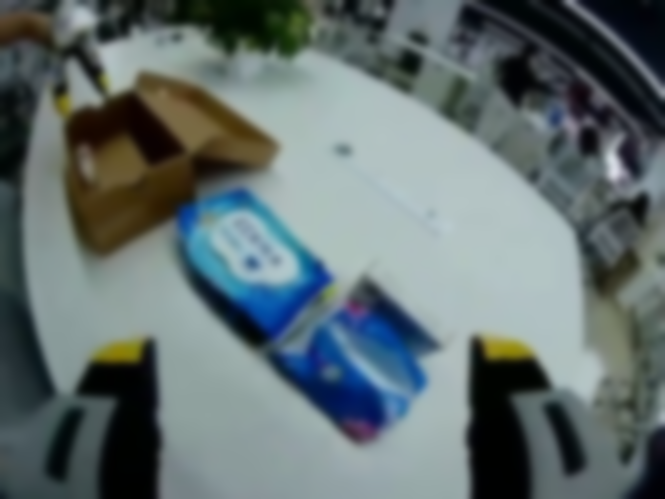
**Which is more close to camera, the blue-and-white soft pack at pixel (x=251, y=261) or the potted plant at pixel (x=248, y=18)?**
the blue-and-white soft pack

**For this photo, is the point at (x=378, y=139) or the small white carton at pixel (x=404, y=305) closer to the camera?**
the small white carton at pixel (x=404, y=305)

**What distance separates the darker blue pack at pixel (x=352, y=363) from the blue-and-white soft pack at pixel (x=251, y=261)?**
14.0 centimetres

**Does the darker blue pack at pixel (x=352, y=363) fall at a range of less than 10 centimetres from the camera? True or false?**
false

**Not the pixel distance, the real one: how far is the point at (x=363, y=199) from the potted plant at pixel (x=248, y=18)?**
55.1 centimetres

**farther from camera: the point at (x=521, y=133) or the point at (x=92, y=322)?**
the point at (x=521, y=133)

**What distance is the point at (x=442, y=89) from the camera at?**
243.0 centimetres

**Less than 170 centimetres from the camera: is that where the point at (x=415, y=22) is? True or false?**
false

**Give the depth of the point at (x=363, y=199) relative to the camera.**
43.3 centimetres

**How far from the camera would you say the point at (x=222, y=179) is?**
38.0 centimetres

